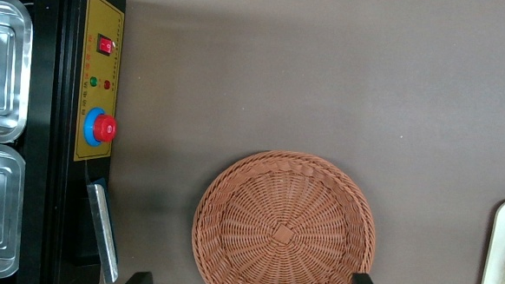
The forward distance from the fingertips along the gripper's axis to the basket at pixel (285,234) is 396 millimeters.
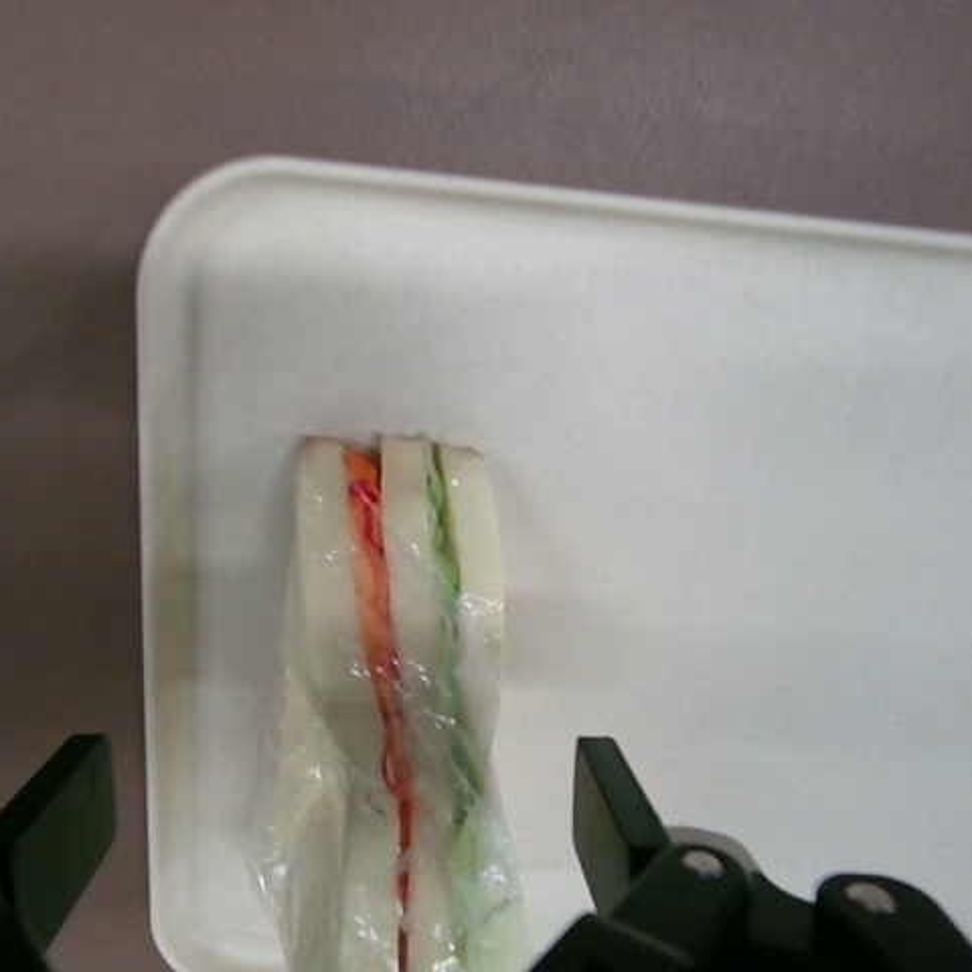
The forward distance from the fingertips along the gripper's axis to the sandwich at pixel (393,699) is 21 millimeters.
